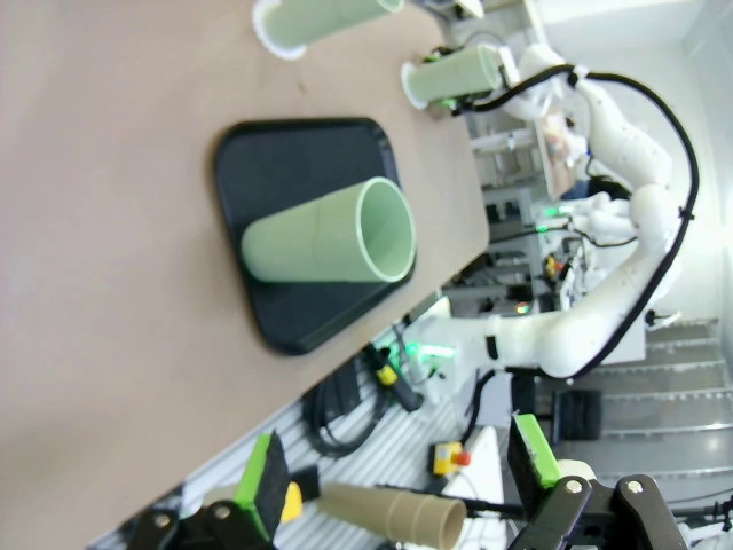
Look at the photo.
| depth of the spot at pixel column 165, row 155 | 34 cm. |
| the spot at pixel column 562, row 401 distance to camera | 310 cm. |
| the spot at pixel column 616, row 464 minus the spot at pixel column 623, row 277 depth | 186 cm. |
| depth of the spot at pixel column 519, row 395 | 237 cm. |
